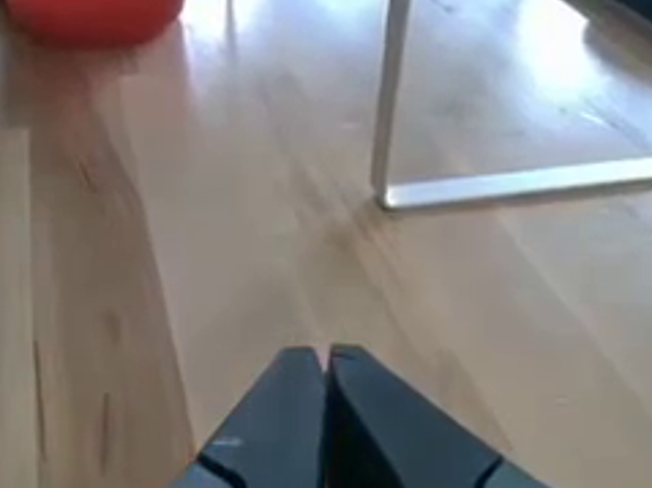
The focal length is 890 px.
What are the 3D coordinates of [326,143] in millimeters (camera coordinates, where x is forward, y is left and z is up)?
(405, 1, 45)

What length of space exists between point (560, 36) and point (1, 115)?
310 mm

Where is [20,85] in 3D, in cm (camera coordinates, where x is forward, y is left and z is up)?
(43.8, 15.3, 7.9)

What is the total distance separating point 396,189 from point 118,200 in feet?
0.37

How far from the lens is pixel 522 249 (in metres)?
0.34

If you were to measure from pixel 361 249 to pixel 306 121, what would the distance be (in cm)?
10.2

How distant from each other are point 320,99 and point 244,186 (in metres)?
0.09

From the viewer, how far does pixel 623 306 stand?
31.9 cm

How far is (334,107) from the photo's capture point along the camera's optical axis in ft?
1.43

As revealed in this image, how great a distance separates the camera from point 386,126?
342mm

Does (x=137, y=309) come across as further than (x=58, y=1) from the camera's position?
No

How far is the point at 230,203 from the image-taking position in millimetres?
359

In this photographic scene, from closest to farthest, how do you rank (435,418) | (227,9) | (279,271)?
(435,418) → (279,271) → (227,9)

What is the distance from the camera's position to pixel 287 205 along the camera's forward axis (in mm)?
359

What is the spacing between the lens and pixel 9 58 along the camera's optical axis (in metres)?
0.46

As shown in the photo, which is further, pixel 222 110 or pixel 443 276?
pixel 222 110

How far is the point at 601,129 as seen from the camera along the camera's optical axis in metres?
0.43

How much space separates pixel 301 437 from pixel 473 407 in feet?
0.66

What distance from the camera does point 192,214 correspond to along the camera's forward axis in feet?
1.15

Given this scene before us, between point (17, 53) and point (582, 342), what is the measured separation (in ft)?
1.07

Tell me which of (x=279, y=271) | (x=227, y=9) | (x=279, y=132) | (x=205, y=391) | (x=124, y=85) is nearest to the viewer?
(x=205, y=391)

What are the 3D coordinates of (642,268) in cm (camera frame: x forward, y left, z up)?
(33.9, -11.4, -0.9)

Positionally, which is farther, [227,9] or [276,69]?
[227,9]
